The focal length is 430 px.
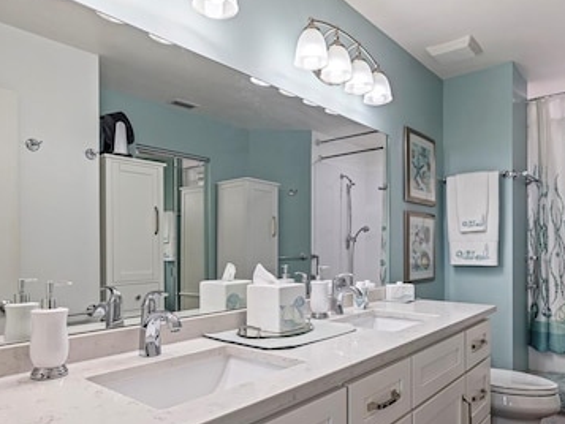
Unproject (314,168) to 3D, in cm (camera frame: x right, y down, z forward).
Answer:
(14, -19, 200)

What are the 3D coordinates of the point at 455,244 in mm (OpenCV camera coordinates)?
(1165, 232, 2921)

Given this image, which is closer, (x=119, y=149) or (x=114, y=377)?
(x=114, y=377)

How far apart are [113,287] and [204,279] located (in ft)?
1.07

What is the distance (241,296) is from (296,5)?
1240 millimetres

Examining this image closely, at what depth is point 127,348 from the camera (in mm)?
1151

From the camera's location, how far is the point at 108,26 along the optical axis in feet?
4.03

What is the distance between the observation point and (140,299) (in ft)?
4.06

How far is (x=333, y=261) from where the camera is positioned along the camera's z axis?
6.89 ft

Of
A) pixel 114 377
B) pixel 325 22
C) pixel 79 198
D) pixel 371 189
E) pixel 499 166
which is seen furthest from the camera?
pixel 499 166

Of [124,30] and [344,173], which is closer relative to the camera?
[124,30]

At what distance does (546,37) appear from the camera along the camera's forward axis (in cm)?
254

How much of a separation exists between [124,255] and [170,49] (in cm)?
64

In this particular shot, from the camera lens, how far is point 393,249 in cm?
249

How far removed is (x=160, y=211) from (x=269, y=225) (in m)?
0.52

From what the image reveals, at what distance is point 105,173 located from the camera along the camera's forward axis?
3.95 feet

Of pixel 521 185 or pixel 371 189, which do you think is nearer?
pixel 371 189

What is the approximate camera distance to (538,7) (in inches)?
88.6

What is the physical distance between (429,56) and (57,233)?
8.00ft

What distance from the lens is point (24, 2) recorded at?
1.07 metres

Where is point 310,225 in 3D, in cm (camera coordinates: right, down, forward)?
(13, 7, 196)

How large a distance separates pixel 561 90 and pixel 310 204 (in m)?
2.57

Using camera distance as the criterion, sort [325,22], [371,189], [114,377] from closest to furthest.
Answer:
1. [114,377]
2. [325,22]
3. [371,189]
